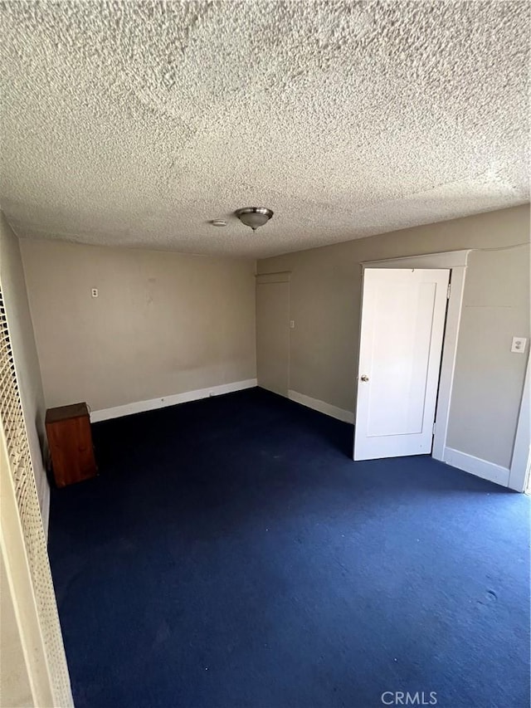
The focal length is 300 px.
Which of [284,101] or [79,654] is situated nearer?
[284,101]

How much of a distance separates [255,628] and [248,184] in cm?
246

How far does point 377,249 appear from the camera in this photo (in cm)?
337

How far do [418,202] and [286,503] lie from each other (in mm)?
2554

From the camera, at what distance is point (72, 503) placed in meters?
2.50

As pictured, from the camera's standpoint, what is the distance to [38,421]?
9.04ft

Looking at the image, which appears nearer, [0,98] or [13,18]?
[13,18]

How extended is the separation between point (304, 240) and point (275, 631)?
346cm

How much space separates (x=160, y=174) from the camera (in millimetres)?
1662

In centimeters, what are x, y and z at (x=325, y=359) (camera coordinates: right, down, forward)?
(85, 8, 421)

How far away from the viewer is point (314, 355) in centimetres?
438

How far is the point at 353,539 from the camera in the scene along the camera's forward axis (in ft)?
6.91

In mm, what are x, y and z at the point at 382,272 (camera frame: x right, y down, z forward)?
(1087, -758, 2791)

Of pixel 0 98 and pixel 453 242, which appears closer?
pixel 0 98

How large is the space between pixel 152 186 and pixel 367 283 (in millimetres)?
1949

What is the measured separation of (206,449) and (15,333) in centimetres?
204

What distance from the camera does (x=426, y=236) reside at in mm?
2926

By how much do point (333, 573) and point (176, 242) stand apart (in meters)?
3.56

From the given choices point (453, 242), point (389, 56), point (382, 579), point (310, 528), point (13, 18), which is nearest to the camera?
point (13, 18)

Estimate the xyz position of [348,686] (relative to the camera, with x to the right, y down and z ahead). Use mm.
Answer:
(365, 1455, 1312)

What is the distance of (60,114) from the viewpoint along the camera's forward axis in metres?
1.09

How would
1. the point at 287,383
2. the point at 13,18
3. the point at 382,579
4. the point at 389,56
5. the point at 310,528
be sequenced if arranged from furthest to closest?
the point at 287,383 > the point at 310,528 > the point at 382,579 > the point at 389,56 > the point at 13,18

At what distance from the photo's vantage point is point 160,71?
35.0 inches
